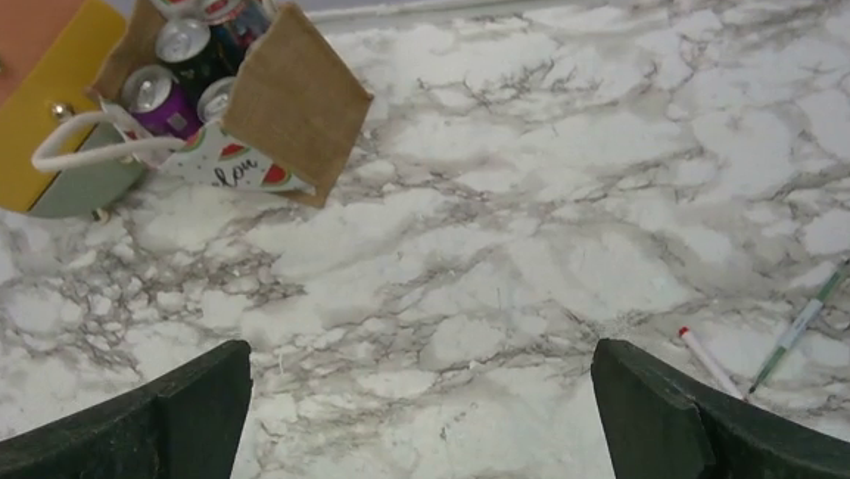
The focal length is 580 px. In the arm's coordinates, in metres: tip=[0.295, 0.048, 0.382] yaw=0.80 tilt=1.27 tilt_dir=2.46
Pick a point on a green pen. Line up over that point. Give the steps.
Green pen: at (800, 322)
Going straight down, the gripper lands at: (553, 456)
Gap right in the image ≈ 0.206 m
Gap up in the image ≈ 0.097 m
Image right, in the arm's axes = (cos(yaw), sin(yaw)) = (cos(0.80), sin(0.80)) = (0.697, 0.717)
Image up, in the arm's axes = (-sin(yaw), cos(yaw)) = (-0.717, 0.697)
Move = gap right × image right + gap up × image up = 0.206 × (0.697, 0.717) + 0.097 × (-0.717, 0.697) = (0.074, 0.215) m
Target = tip + move = (0.295, 0.048) + (0.074, 0.215) = (0.369, 0.263) m
Length of the move = √(0.074² + 0.215²) = 0.227 m
Lined up before the move (within 0.02 m)? 0.227 ≥ 0.02, so no
